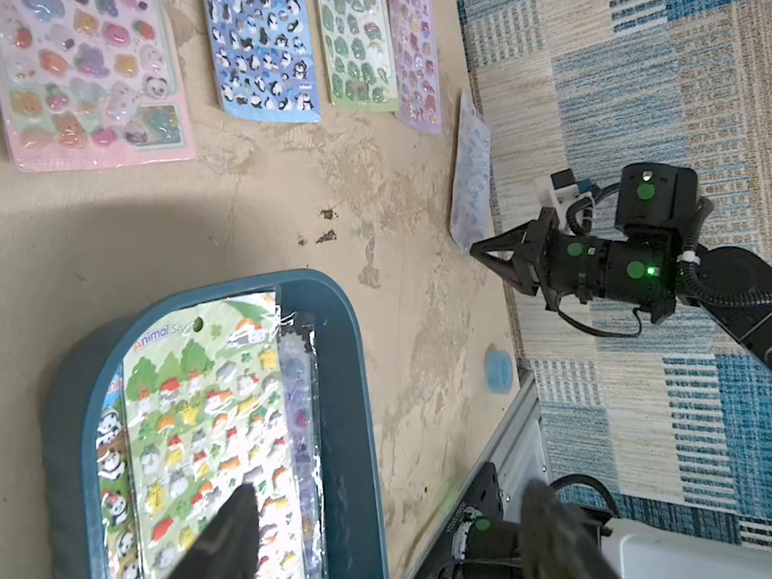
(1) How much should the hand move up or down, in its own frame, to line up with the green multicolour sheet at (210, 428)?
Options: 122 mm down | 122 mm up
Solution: 122 mm down
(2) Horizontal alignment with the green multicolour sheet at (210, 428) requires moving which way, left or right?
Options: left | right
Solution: left
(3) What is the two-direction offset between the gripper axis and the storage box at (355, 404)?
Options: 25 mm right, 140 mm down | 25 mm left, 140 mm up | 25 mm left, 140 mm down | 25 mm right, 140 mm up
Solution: 25 mm left, 140 mm down
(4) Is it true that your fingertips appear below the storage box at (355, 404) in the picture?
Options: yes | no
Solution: yes
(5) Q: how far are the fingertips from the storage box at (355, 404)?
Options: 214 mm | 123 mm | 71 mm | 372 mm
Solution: 214 mm
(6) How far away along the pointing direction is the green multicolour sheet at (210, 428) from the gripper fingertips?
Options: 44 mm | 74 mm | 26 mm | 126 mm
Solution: 126 mm
